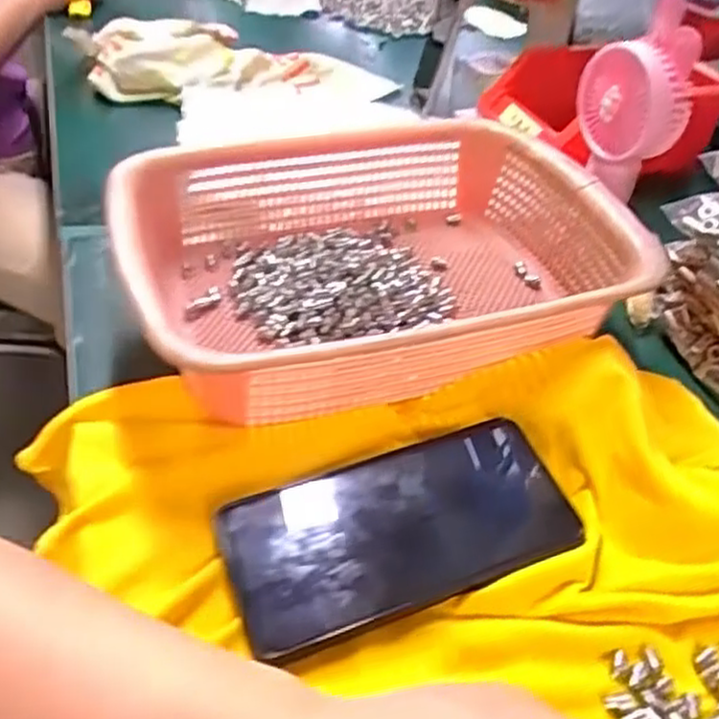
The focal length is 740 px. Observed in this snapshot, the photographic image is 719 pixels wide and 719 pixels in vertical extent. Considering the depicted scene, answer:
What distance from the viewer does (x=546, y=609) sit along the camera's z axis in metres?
0.331

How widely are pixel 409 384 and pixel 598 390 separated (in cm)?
9.7

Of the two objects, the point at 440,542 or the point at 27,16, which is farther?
the point at 27,16

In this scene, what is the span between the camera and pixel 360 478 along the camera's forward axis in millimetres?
357

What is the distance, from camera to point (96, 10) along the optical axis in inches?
35.51

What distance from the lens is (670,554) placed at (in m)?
0.351

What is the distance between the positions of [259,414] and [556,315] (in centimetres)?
16.3

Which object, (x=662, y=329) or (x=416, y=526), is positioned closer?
(x=416, y=526)

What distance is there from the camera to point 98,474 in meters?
0.369

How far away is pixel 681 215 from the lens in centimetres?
43.8

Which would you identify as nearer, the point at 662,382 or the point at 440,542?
the point at 440,542

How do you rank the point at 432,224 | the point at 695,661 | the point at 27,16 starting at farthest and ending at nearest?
the point at 27,16, the point at 432,224, the point at 695,661

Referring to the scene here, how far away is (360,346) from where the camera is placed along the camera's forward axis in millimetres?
346

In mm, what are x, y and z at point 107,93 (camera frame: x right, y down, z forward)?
(-241, -255, 709)

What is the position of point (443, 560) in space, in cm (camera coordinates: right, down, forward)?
(3.8, 9.1, 33.6)

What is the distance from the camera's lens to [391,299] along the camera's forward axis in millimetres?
452

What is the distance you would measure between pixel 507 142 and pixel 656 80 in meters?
0.099

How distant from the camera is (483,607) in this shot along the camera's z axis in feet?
1.081

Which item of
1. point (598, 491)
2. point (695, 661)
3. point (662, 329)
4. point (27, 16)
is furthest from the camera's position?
point (27, 16)

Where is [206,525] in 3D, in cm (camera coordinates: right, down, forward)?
(-7.1, 7.8, 34.6)

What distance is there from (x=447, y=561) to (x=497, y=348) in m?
0.122

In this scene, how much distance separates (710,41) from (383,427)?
0.615 metres

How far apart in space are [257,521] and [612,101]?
14.03 inches
